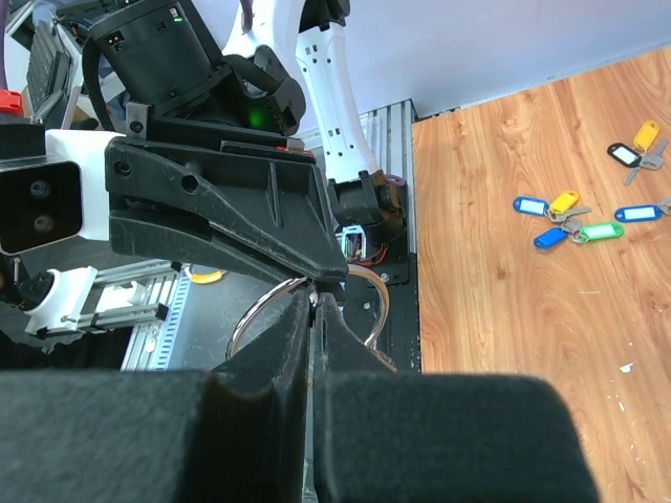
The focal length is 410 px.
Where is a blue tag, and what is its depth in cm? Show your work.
Location: (550, 238)
Endpoints: (535, 246), (564, 231)
Size in the image = √((564 - 535)² + (246 - 231)²) = 33 px
Physical size ≈ 4.3 cm
Distance from the camera = focal length × physical size / size in the image = 410 × 4.3 / 33 = 53.4 cm
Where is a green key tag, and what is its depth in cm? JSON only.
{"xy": [602, 231], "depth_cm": 51.6}
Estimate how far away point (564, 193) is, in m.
0.565
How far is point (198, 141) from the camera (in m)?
0.209
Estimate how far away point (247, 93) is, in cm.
29.8
